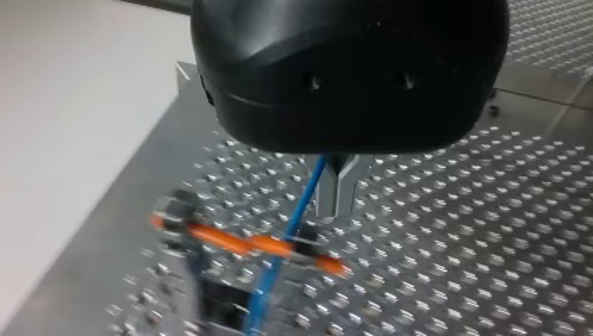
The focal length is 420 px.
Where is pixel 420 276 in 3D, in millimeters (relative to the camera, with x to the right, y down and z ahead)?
(79, 65, 279)

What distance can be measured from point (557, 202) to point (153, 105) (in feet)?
1.141

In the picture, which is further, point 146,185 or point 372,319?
point 146,185

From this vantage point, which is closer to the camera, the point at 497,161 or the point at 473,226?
the point at 473,226

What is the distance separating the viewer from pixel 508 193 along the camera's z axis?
1.108ft

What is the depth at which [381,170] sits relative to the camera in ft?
1.115

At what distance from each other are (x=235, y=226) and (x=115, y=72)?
0.226m

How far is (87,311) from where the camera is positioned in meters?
0.238

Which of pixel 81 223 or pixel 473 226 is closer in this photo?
pixel 81 223

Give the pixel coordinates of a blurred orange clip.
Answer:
[245,244]

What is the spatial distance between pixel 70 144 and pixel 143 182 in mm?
77

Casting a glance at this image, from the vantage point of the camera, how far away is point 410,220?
311mm

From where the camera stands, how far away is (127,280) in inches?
9.94

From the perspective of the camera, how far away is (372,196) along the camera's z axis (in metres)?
0.322

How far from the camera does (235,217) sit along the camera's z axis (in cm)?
29.3

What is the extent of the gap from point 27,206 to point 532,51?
20.97 inches

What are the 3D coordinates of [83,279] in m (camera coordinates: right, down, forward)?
(-0.127, 0.060, 0.250)

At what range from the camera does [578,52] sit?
1.689ft
